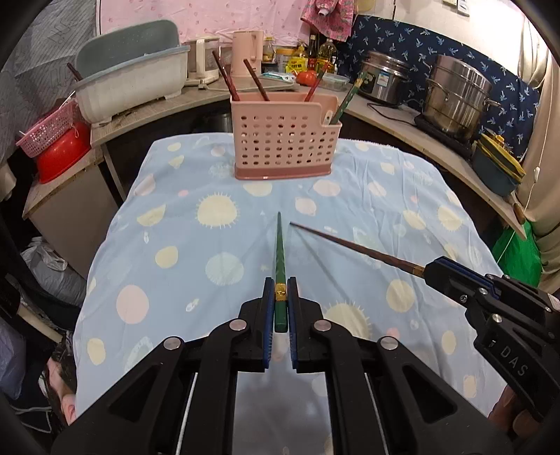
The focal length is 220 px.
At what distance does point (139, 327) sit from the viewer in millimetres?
190

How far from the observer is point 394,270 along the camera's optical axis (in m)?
0.27

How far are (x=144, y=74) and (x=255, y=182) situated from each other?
536 mm

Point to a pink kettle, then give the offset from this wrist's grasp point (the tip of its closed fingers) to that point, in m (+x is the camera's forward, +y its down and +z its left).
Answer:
(246,53), offset (0.593, -0.816, 0.152)

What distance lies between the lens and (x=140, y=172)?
0.38m

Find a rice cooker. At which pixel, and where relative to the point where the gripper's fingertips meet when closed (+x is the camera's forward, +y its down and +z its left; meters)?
[383, 81], offset (0.609, -0.709, -0.475)

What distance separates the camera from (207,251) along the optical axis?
0.27m

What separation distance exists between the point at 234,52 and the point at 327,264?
1.01m

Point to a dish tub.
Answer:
[129,81]

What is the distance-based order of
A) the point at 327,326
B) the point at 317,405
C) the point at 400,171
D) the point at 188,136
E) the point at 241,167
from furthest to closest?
1. the point at 188,136
2. the point at 400,171
3. the point at 241,167
4. the point at 317,405
5. the point at 327,326

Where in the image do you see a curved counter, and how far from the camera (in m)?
[403, 116], 0.778 m

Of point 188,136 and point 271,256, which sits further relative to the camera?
point 188,136

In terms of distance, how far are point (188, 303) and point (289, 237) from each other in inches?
6.35

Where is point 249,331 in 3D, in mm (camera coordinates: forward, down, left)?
(77, 41, 12)

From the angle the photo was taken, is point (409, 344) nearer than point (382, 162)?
Yes

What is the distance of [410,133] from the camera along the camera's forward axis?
0.61m

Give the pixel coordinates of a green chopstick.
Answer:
(280,252)

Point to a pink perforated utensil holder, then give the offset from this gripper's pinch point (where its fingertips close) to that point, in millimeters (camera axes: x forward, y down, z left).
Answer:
(282, 140), offset (202, -177, -3)

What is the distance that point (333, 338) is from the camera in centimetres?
7.0

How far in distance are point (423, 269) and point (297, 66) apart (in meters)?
1.15

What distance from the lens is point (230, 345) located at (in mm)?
67

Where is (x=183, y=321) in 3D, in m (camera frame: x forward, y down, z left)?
(0.207, 0.105, 0.109)

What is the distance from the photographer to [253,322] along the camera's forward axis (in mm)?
84
